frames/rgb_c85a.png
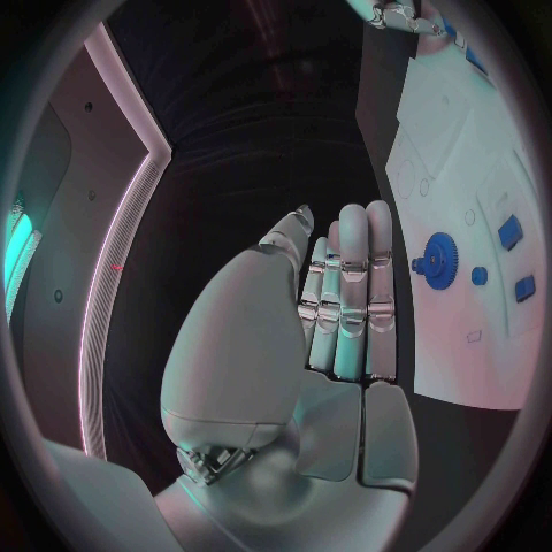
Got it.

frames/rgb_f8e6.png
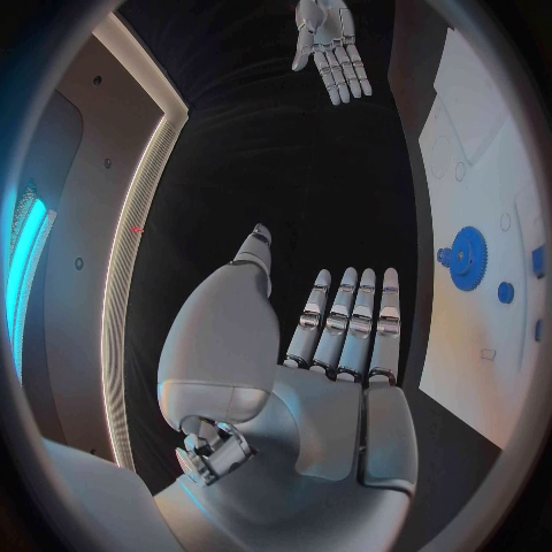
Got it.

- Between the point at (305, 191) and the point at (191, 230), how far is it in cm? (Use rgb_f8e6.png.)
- 72.1 cm
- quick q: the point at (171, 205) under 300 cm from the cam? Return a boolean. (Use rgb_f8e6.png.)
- True
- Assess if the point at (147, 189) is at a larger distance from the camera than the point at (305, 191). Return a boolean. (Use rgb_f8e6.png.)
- True
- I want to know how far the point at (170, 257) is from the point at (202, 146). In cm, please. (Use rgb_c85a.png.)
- 88.5 cm
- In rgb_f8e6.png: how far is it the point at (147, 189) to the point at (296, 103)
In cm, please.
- 134.0 cm
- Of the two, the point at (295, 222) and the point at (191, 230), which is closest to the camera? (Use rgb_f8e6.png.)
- The point at (295, 222)
